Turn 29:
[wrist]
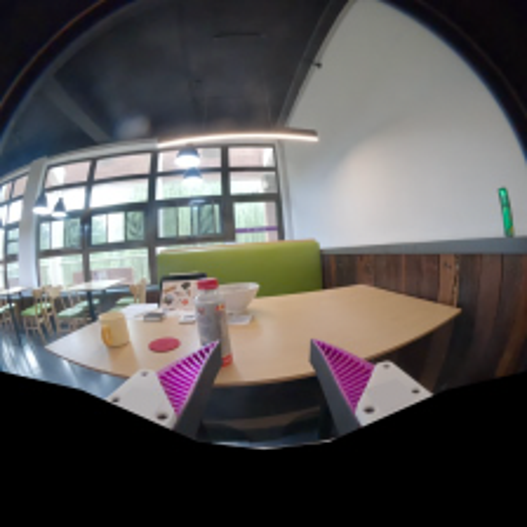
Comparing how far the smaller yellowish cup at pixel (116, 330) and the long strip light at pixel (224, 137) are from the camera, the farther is the long strip light.
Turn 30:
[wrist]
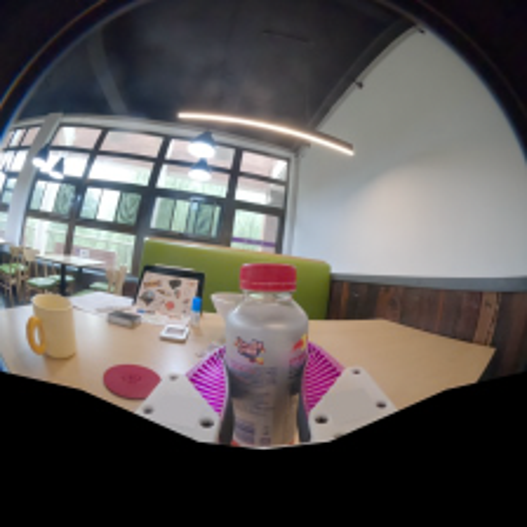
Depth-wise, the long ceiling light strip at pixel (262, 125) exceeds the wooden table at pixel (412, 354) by 64.9 centimeters.
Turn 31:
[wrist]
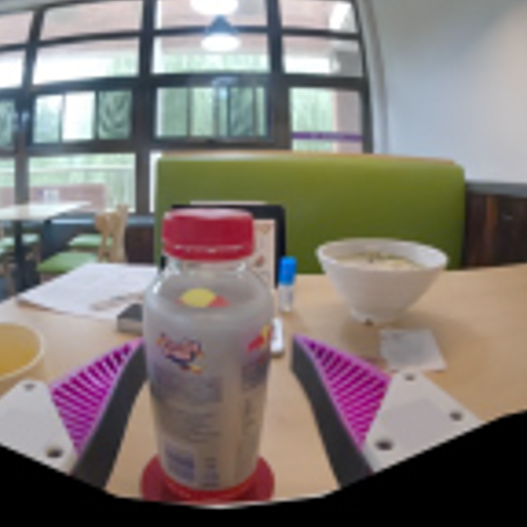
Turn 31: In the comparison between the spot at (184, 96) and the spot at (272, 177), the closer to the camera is the spot at (272, 177).
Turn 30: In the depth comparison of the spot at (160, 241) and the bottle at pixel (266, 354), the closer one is the bottle at pixel (266, 354).
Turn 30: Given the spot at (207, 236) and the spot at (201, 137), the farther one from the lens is the spot at (207, 236).
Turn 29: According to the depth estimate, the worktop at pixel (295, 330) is 54.1 centimeters from the camera.
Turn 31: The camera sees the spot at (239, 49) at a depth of 253.4 centimeters.
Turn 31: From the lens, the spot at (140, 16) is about 230.9 centimeters away.
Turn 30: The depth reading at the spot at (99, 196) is 233.6 centimeters.
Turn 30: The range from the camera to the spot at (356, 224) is 158.8 centimeters.
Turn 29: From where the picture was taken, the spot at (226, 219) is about 324.7 centimeters away.
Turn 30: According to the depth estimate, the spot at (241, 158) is 312.0 centimeters from the camera.
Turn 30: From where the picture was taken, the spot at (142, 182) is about 259.9 centimeters away.
